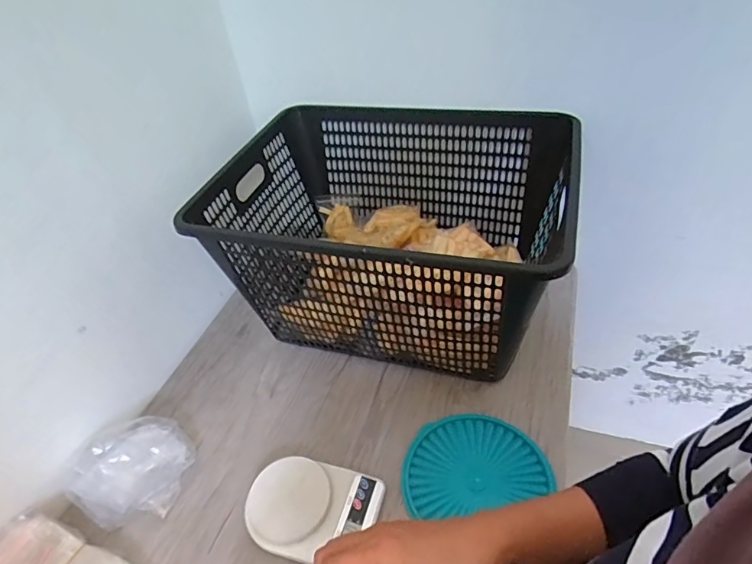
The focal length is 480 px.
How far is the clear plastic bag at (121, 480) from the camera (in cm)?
70.7
